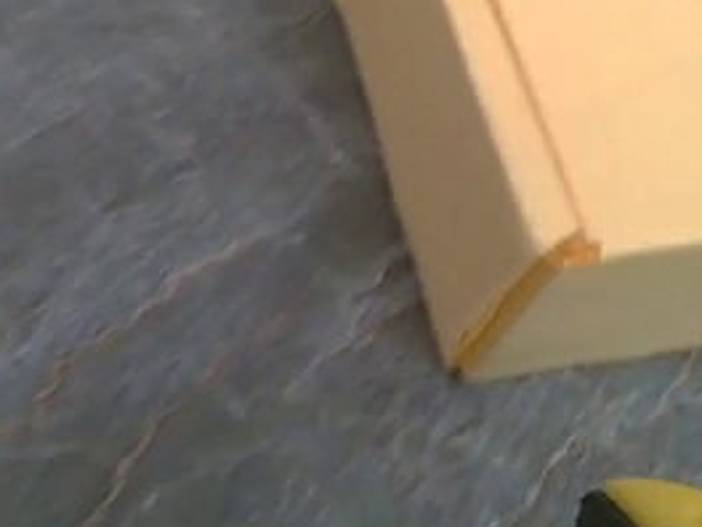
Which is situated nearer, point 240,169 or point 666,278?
point 666,278

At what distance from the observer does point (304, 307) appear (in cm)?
15.2

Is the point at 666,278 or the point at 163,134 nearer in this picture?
the point at 666,278

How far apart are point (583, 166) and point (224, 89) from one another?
0.216 ft

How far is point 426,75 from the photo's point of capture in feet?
0.452

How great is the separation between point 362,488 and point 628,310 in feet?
0.136

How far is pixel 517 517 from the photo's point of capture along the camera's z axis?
0.146 metres

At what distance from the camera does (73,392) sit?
140mm

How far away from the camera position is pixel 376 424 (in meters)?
0.147

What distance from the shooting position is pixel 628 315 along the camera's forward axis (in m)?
0.137

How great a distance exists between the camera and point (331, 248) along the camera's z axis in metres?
0.156

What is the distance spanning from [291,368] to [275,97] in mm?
45

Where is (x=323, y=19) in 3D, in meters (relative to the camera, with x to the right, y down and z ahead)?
(-0.005, -0.041, 0.173)

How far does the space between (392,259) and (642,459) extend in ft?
0.144

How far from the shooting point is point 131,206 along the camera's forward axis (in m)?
0.153

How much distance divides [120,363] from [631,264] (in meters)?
0.068

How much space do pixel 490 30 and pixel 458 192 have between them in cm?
2.1

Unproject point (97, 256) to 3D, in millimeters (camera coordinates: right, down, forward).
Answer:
(-37, -1, 149)

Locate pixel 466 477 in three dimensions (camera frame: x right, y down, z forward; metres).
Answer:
(0.015, 0.028, 0.146)

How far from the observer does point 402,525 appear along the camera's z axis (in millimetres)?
142
